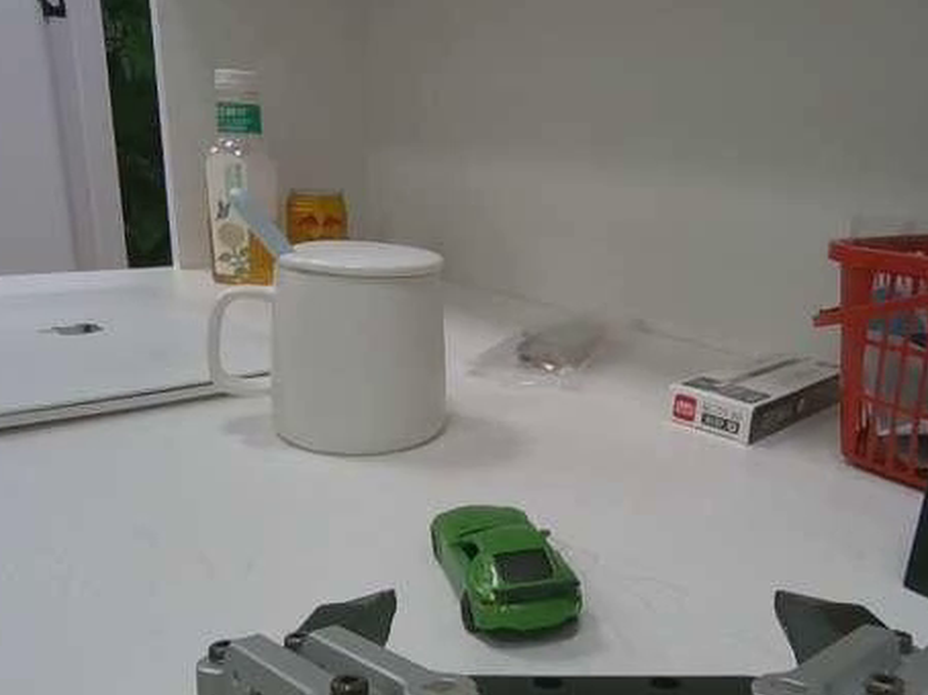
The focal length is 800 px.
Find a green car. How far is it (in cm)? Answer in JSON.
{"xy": [514, 585], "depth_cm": 25.7}
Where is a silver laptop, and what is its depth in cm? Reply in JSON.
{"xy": [11, 350], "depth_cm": 50.5}
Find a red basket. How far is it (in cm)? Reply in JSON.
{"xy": [910, 289], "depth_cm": 37.6}
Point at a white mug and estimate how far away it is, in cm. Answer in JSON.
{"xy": [356, 387], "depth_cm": 39.5}
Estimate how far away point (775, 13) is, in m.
0.580
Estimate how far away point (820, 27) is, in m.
0.558
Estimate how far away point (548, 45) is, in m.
0.745
